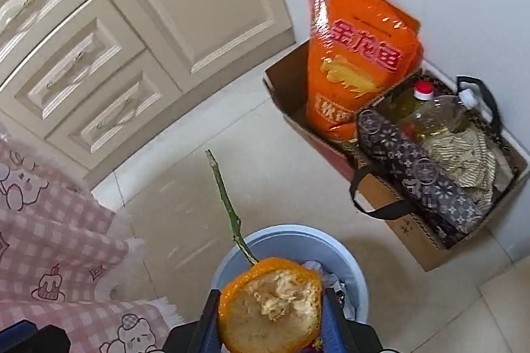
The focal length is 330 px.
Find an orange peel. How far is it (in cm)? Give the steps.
Pixel: (270, 317)
Opposite edges: (222, 340), (321, 282)
Span in the image = √((321 - 222)² + (340 - 282)²) = 115 px
Real span ≈ 4.1 cm
Distance from the camera = focal length × real span / span in the image = 330 × 4.1 / 115 = 11.8 cm
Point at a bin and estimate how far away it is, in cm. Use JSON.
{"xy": [353, 276], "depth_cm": 47.7}
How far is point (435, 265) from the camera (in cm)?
62.9
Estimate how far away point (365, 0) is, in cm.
48.6
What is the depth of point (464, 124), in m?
0.468
